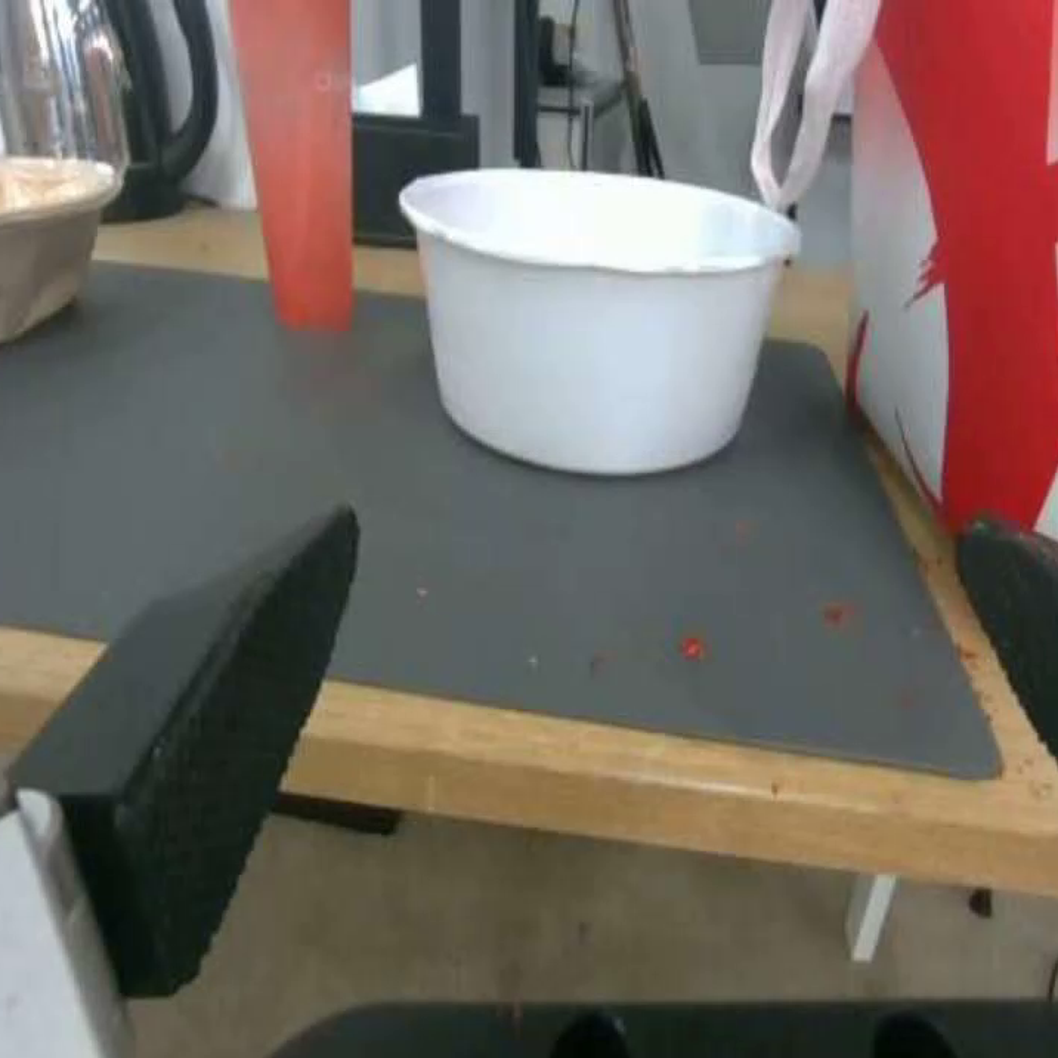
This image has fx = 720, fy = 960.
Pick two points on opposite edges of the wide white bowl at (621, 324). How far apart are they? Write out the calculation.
Physical size ≈ 18.1 cm
Opposite edges: (428, 314), (766, 333)
Size in the image = √((766 - 428)² + (333 - 314)²) = 339 px
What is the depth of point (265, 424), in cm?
39.9
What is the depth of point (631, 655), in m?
0.267
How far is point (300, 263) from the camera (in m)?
0.508
